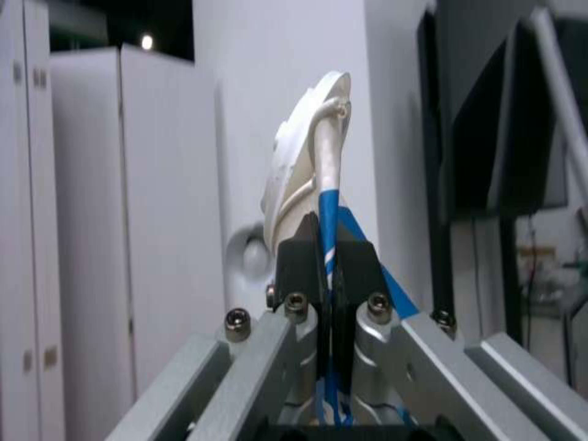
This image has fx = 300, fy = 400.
Q1. What distance is point (538, 298) from the camera at? In meters, please. Leave out the unit.
A1. 1.334

Q2. depth from camera for point (372, 174)
In meters, please. Leave out the unit.
A2. 0.765

Q3. Is it point (557, 344) or point (435, 230) that's farther from the camera?
A3. point (557, 344)

Q4. Quick one: how much further out is point (488, 248) than point (378, 173)? In meters, please. Leave out the unit.
A4. 0.334

Q5. I need to know if point (391, 202) is closer than 1 metre to the camera.
A5. Yes

Q6. If you stretched a string from point (378, 173) straight to point (538, 298), how long would it be? In meters, please. Leave out the unit.
A6. 1.110

